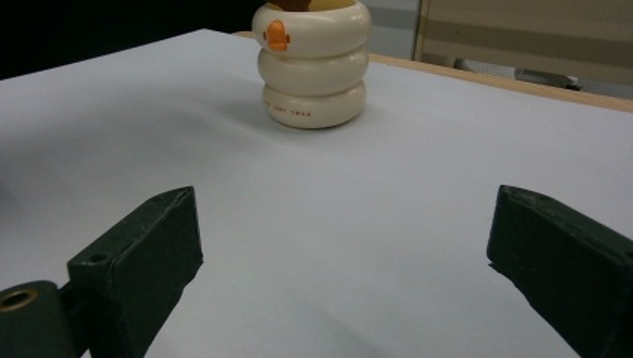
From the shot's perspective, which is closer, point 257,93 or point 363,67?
point 363,67

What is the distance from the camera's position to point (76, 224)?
21.3 centimetres

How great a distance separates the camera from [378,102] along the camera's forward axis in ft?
1.142

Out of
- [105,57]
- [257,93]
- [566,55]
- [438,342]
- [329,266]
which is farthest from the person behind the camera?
[566,55]

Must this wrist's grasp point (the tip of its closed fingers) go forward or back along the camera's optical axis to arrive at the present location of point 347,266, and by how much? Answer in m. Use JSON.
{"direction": "forward", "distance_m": 0.069}

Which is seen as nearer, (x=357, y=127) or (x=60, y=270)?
(x=60, y=270)

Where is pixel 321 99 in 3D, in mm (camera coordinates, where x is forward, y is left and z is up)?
(283, -6, 70)

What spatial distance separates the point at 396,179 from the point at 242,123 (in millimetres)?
162

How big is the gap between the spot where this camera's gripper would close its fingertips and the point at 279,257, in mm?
88

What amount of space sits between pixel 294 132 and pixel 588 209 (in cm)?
22.8

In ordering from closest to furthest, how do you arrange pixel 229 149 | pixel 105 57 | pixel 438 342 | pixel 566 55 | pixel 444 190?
1. pixel 438 342
2. pixel 444 190
3. pixel 229 149
4. pixel 105 57
5. pixel 566 55

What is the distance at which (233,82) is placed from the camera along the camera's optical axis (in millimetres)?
404

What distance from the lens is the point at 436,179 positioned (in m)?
0.240

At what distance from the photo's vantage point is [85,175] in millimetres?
258

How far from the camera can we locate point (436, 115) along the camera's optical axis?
319 millimetres

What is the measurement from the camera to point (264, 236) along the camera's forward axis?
201 mm

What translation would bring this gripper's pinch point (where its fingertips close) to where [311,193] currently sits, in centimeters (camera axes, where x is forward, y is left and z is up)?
(12.0, 1.2, -0.1)

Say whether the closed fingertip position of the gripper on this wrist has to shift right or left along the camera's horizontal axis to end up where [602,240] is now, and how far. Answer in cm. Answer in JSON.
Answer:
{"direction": "right", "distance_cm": 5.0}

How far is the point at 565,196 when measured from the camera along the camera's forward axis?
0.221m

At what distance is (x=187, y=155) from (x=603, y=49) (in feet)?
4.553

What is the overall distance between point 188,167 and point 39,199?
0.346ft

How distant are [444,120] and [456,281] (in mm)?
186

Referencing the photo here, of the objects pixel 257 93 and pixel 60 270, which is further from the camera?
pixel 257 93

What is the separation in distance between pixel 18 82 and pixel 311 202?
1.500 ft

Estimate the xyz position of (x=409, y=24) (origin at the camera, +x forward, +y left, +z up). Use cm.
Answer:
(136.9, -40.2, 66.1)

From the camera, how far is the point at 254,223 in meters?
0.210

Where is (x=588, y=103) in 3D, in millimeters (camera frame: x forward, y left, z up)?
(361, -307, 86)
